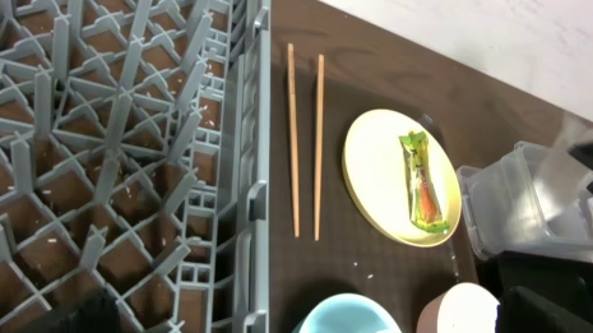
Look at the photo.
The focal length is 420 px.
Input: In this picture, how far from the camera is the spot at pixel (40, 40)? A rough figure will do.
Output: 36 centimeters
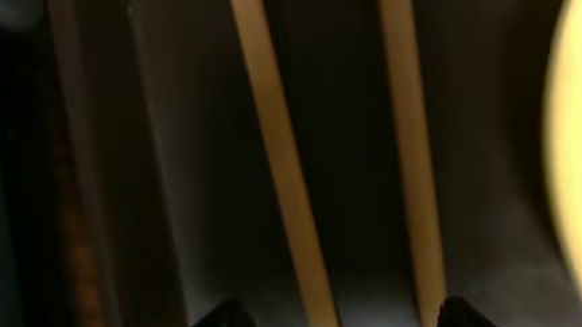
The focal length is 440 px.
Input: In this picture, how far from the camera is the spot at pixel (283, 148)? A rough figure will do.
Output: 12 centimeters
